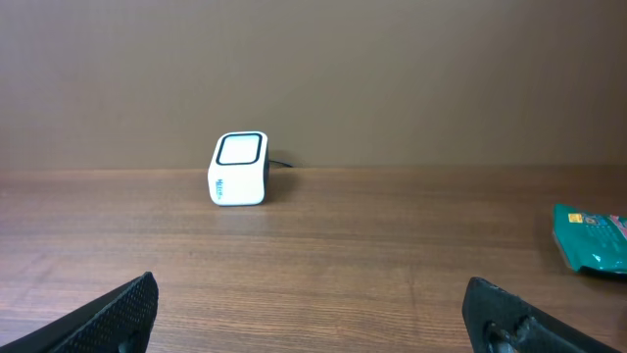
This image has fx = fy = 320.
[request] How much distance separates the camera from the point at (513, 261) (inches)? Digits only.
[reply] 14.5
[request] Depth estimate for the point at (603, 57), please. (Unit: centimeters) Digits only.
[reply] 51.6
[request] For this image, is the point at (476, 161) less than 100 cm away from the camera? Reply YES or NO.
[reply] YES
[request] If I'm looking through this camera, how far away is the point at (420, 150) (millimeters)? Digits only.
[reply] 615
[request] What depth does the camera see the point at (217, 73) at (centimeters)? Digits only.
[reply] 58.3
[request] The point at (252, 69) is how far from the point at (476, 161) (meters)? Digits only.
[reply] 0.460
